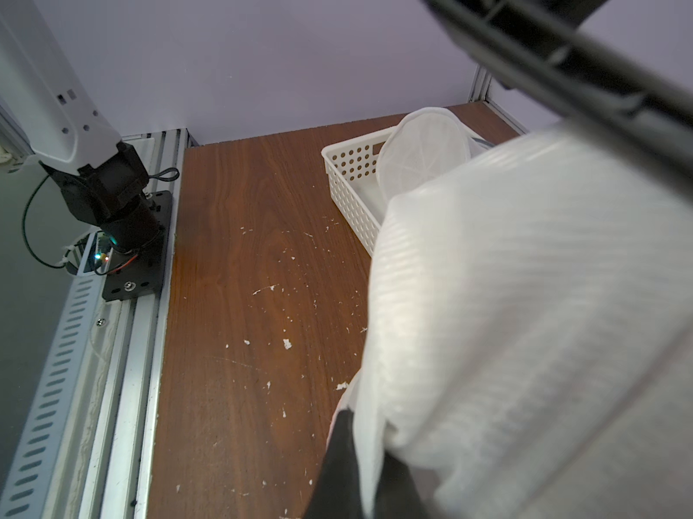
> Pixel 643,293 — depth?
Pixel 643,293 has a depth from the camera of 5.3 cm.
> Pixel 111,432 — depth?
Pixel 111,432 has a depth from the camera of 31.3 cm.
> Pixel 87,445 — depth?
Pixel 87,445 has a depth from the camera of 30.5 cm.
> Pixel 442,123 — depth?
Pixel 442,123 has a depth from the camera of 38.9 cm.
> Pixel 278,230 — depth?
Pixel 278,230 has a depth from the camera of 47.8 cm.
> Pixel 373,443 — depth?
Pixel 373,443 has a depth from the camera of 6.2 cm.
